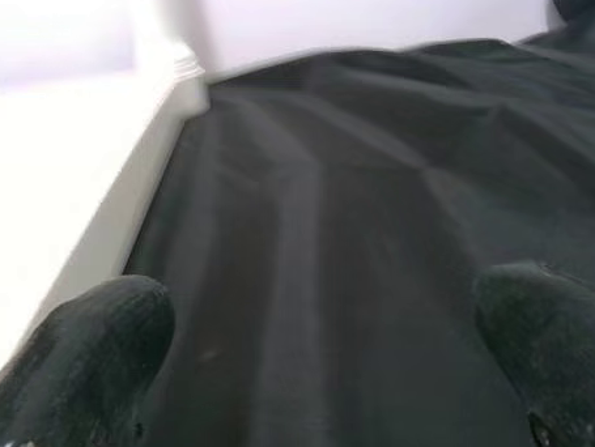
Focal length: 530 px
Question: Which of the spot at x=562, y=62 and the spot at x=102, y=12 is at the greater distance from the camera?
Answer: The spot at x=102, y=12.

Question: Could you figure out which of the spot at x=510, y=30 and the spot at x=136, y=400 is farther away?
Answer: The spot at x=510, y=30.

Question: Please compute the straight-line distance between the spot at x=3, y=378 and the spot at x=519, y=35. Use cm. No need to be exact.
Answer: 60 cm.

